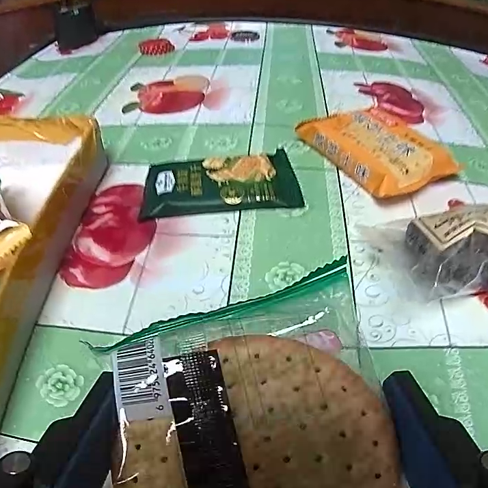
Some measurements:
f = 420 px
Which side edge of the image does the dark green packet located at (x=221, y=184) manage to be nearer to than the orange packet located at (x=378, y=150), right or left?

left

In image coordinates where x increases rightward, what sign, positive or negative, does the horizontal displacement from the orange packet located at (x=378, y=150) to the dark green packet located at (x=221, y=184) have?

negative

